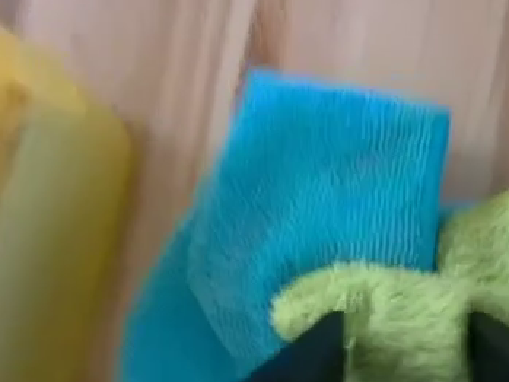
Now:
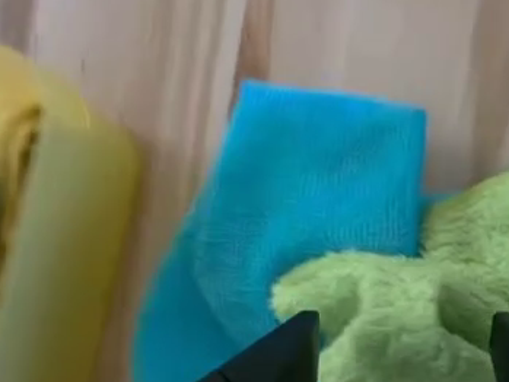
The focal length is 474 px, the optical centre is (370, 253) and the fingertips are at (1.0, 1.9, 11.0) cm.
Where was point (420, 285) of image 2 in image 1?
[442, 301]
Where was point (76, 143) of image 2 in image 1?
[57, 126]
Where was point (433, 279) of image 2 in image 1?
[456, 296]
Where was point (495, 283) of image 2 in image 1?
out of view
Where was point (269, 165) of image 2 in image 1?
[274, 160]
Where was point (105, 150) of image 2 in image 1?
[94, 138]
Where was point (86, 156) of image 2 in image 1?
[69, 142]
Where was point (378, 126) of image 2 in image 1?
[396, 128]
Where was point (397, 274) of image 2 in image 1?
[415, 288]
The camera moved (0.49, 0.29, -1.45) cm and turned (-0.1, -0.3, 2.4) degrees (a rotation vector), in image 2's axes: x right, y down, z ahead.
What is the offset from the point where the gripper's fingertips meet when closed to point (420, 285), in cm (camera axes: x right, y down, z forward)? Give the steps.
Match in image 1: (442, 301)
Lens distortion: small
Corrected for the turn = (442, 301) rotated by (0.1, 0.3, -2.4) degrees = (446, 297)
Disparity in x = 446 - 420 = 26 px
Pixels from centre = 446 - 370 = 76 px
Depth = (focal length * move right - pixels from centre * move ahead) / disparity = (474 * 0.49 - 76 * (-1.45)) / 26 = (232.26 - (-110.2)) / 26 = 342.46 / 26 = 13.2 cm
Right of the camera = (x - centre x) * depth / focal length = (420 - 370) * 13.2 / 474 = 1.4 cm
Down from the camera = (y - centre y) * depth / focal length = (285 - 253) * 13.2 / 474 = 0.9 cm
From the fingertips = (right, down, depth) - fingertips = (1.4, 0.9, 13.2) - (1.0, 1.9, 11.0) = (0.4, -1.0, 2.2) cm
Is that point where the fingertips would close? no
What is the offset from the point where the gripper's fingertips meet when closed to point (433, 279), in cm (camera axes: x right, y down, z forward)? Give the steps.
Match in image 1: (456, 296)
Lens distortion: small
Corrected for the turn = (456, 296) rotated by (0.1, 0.3, -2.4) degrees = (460, 292)
Disparity in x = 460 - 433 = 27 px
Pixels from centre = 460 - 370 = 90 px
Depth = (focal length * move right - pixels from centre * move ahead) / disparity = (474 * 0.49 - 90 * (-1.45)) / 27 = (232.26 - (-130.5)) / 27 = 362.76 / 27 = 13.4 cm
Right of the camera = (x - centre x) * depth / focal length = (433 - 370) * 13.4 / 474 = 1.8 cm
Down from the camera = (y - centre y) * depth / focal length = (279 - 253) * 13.4 / 474 = 0.7 cm
From the fingertips = (right, down, depth) - fingertips = (1.8, 0.7, 13.4) - (1.0, 1.9, 11.0) = (0.8, -1.2, 2.4) cm
Is that point where the fingertips would close? no
